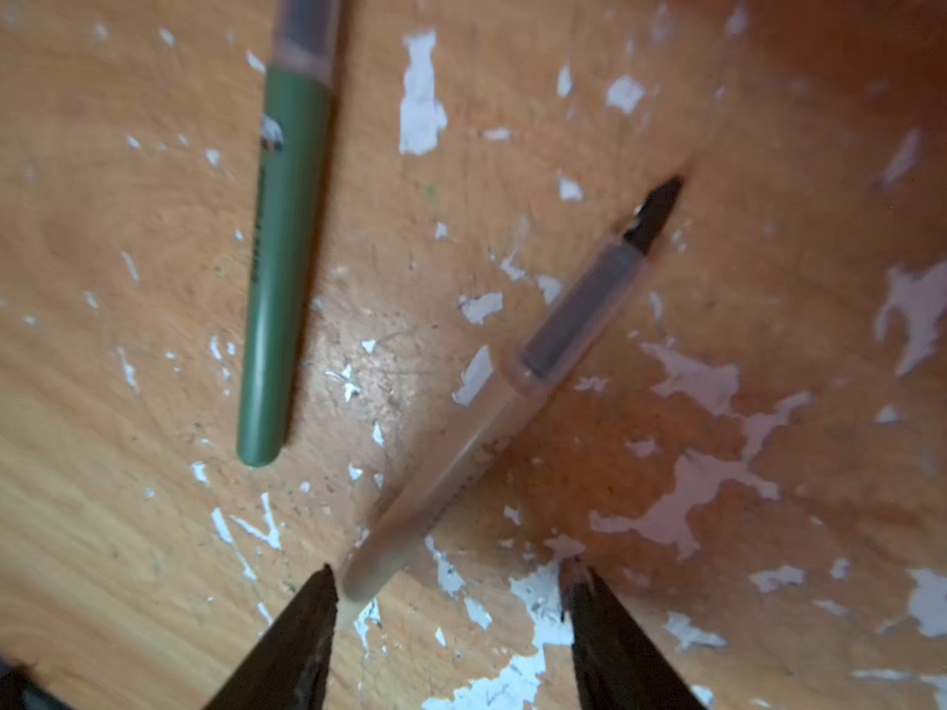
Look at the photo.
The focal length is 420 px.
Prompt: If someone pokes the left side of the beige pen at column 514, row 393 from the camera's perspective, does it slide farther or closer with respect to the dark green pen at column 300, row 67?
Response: farther

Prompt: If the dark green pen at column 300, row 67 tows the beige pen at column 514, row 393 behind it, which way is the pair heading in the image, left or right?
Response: left

